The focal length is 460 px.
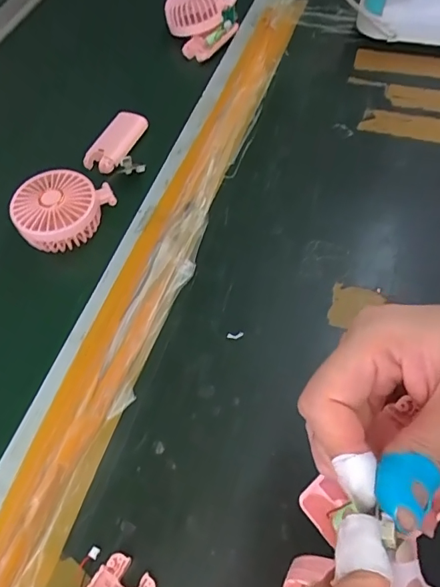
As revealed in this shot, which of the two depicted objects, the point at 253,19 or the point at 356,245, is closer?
the point at 356,245

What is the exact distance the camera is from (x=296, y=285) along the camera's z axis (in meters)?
0.477

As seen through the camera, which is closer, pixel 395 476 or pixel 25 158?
pixel 395 476

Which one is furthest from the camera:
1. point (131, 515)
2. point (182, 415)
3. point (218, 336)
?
point (218, 336)

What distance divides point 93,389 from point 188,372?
87 millimetres

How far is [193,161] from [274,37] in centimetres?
26.7

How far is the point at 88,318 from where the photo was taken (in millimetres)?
429

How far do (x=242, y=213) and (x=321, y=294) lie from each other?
0.141 metres

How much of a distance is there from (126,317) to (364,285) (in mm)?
238

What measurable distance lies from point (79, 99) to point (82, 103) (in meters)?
0.011

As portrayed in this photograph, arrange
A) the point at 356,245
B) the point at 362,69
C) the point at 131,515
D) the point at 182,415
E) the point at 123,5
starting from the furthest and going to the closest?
the point at 123,5
the point at 362,69
the point at 356,245
the point at 182,415
the point at 131,515

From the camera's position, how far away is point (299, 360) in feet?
1.431

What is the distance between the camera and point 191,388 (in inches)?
16.47

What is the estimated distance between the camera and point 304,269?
0.484 meters

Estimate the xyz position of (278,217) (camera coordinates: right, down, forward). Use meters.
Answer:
(0.068, -0.087, 0.534)

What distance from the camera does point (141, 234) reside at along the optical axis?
0.484 m

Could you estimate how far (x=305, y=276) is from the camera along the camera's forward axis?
47.7cm

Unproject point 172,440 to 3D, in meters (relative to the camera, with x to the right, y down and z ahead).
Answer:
(-0.041, 0.127, 0.392)

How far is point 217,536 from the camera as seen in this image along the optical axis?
0.350m

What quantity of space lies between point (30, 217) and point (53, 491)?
266mm

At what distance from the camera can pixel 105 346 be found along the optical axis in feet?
1.401

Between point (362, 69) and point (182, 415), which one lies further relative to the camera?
point (362, 69)

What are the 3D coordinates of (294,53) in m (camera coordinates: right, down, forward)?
(0.106, -0.343, 0.668)
